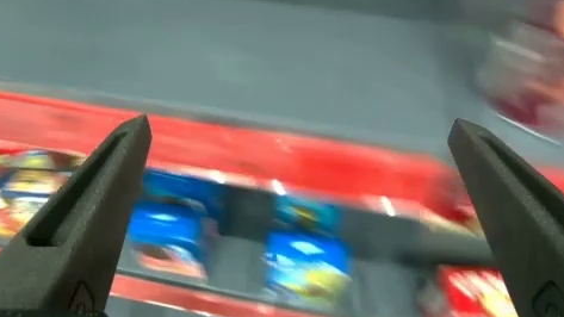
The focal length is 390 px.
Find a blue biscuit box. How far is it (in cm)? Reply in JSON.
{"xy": [307, 256], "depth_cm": 44.1}
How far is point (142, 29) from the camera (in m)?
0.338
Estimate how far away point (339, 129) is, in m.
0.284
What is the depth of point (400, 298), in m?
0.522
